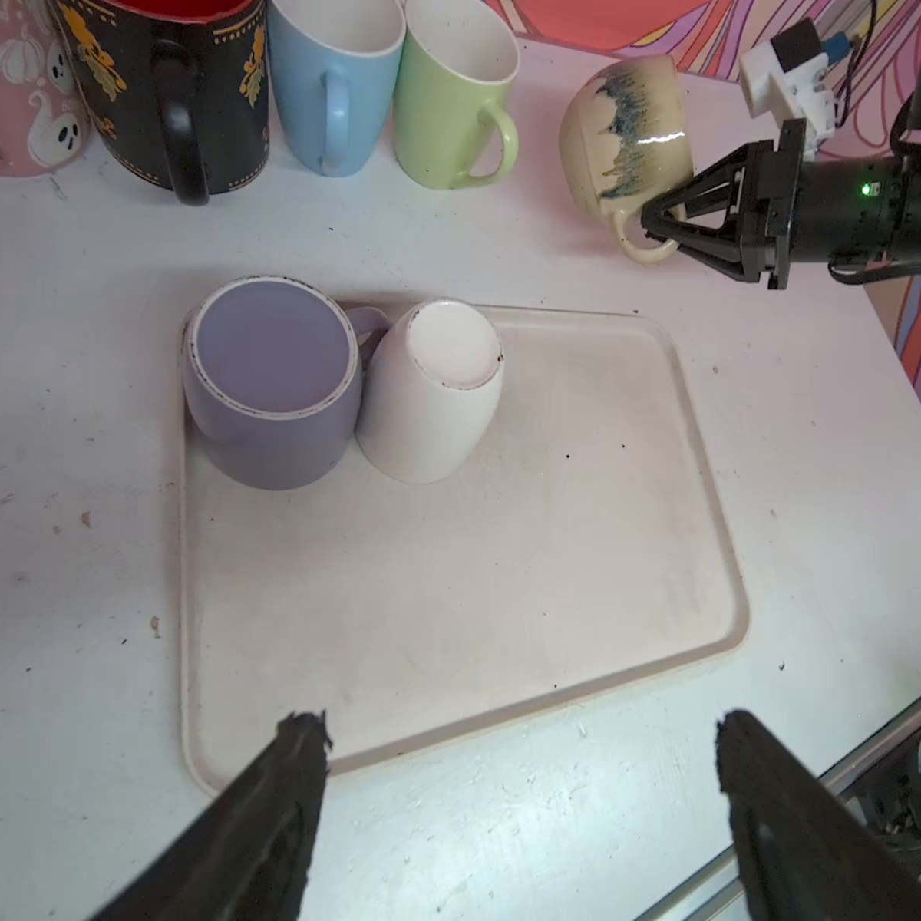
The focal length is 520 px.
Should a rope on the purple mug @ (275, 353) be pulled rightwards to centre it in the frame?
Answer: yes
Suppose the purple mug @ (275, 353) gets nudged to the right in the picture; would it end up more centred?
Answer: yes
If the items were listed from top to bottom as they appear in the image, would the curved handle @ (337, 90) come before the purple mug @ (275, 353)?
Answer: yes
